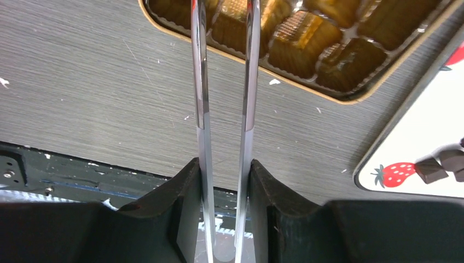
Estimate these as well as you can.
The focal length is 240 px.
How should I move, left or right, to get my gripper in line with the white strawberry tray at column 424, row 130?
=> right
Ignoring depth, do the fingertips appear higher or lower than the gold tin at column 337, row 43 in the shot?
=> lower
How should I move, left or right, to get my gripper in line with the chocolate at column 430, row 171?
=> right
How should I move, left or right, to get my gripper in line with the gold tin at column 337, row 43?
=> right
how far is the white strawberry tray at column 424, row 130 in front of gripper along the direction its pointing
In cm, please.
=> 10.2 cm
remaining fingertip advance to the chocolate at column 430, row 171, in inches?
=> 3.0 in
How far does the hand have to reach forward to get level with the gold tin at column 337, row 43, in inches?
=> 2.8 in
